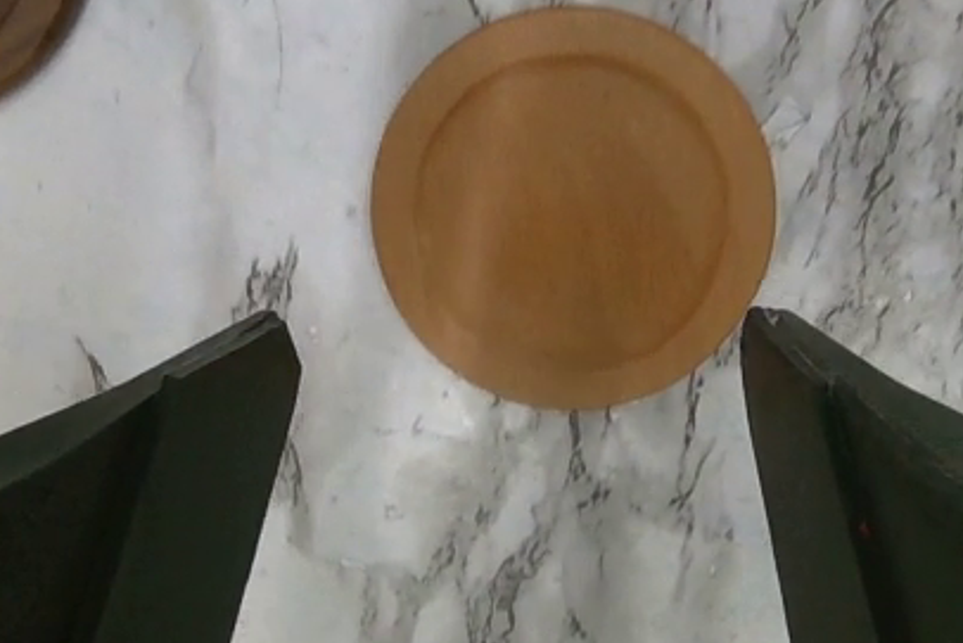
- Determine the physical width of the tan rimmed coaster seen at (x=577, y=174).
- Approximately 9.0 centimeters.
